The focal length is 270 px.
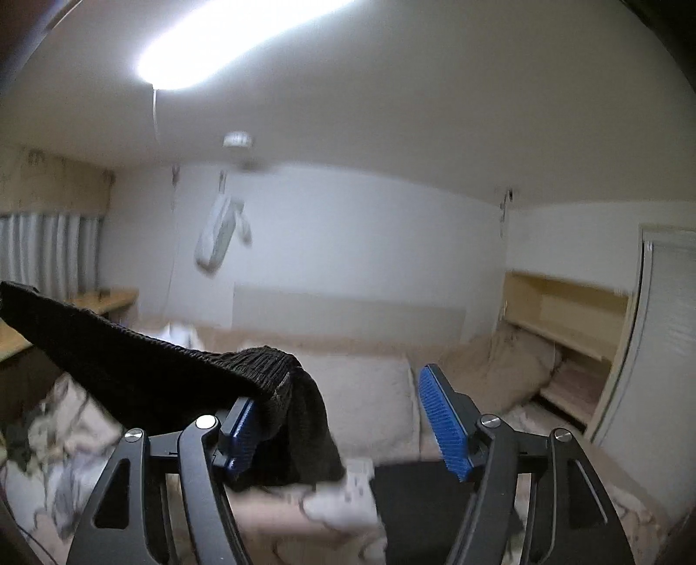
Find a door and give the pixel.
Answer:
(666, 339)

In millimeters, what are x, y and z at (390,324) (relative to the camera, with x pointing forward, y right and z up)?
(1253, 186, -124)

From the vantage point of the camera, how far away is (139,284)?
1.055m

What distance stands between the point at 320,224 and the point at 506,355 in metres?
1.070

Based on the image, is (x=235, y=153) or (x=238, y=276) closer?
(x=235, y=153)

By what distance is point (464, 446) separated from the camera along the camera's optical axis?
0.234 feet

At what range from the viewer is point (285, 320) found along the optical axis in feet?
3.884

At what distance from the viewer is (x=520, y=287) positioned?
1.307 meters

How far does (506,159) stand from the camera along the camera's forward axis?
0.695 meters

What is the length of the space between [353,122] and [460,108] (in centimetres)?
31.4

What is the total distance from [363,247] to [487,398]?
2.787ft

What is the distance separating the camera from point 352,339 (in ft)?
4.028

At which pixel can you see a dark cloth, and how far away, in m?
[418, 491], 0.443 m

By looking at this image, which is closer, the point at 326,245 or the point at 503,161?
the point at 503,161

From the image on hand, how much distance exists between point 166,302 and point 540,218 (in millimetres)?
1867

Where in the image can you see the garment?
(144, 370)

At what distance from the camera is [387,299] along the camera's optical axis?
4.063 ft

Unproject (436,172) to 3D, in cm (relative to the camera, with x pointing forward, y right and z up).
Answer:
(98.3, 35.5, 52.1)

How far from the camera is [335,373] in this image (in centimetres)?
91.7

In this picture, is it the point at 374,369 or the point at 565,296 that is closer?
the point at 374,369

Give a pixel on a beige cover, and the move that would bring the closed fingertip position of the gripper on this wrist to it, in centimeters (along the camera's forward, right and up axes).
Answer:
(374, 391), offset (74.0, 8.0, -27.8)
